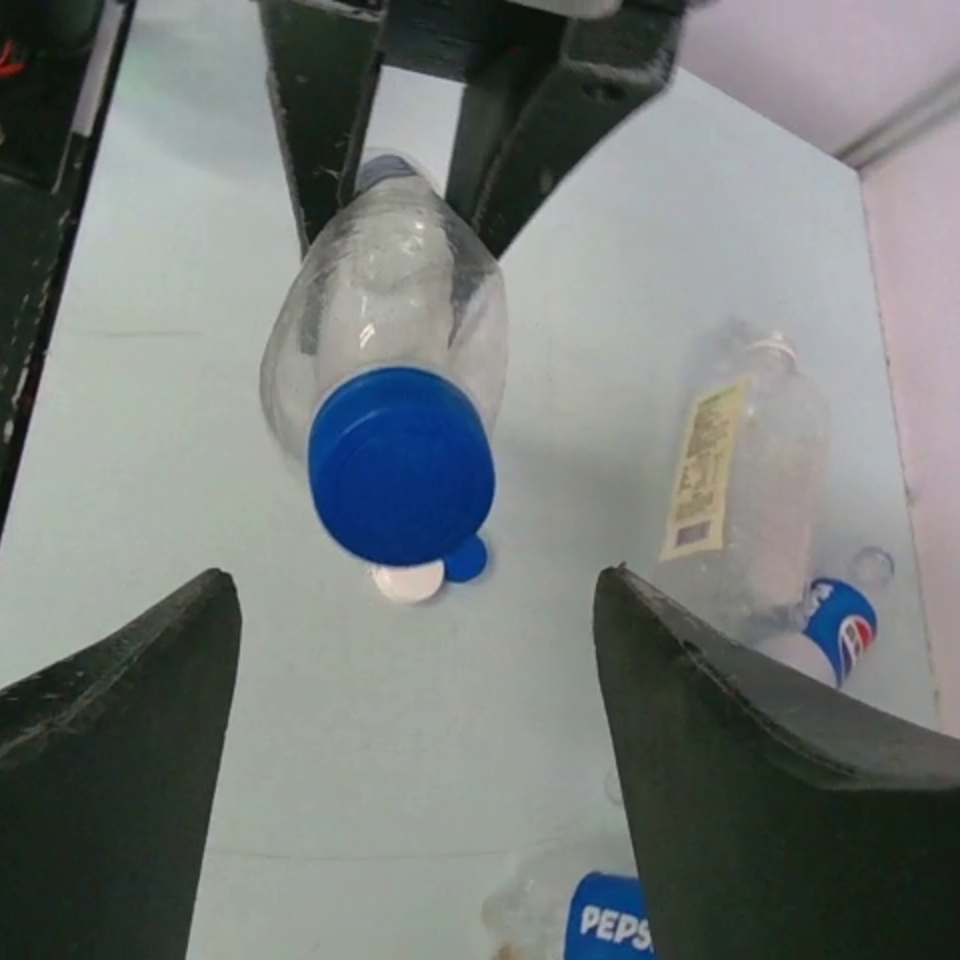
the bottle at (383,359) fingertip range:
40 millimeters
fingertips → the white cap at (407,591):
330 millimeters
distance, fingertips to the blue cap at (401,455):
28 millimeters
